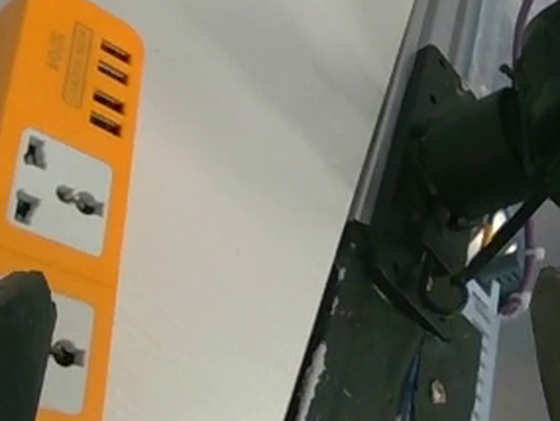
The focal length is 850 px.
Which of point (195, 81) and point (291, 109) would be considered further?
point (291, 109)

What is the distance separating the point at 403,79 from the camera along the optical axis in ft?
1.709

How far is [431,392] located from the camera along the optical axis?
423 millimetres

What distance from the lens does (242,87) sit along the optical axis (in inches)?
15.78

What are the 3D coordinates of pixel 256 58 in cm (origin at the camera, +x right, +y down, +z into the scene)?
(-1.1, -7.5, 41.6)

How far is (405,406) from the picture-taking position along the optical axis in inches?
16.01

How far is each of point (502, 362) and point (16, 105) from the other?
0.335 m

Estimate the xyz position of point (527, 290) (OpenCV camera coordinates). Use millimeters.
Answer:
(156, 50, 533)

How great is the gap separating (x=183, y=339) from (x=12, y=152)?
0.339 feet

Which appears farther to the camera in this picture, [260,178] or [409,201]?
[409,201]

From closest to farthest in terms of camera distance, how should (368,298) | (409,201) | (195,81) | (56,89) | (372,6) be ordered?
(56,89), (195,81), (368,298), (409,201), (372,6)

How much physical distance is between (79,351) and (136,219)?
83mm

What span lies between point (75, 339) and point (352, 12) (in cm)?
31.6

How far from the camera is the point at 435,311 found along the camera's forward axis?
43.9 centimetres

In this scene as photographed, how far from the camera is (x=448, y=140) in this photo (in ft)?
1.521

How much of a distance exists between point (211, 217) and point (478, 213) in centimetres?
18.2

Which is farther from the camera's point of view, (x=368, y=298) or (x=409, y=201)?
(x=409, y=201)

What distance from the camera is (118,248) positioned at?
273mm

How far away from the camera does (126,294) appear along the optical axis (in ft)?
1.016

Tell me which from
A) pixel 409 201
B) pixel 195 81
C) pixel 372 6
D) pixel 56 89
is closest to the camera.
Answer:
pixel 56 89

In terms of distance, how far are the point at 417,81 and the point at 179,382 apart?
27.6 cm

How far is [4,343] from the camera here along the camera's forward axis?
0.126m

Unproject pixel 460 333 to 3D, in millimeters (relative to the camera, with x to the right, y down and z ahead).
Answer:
(99, 67, 464)
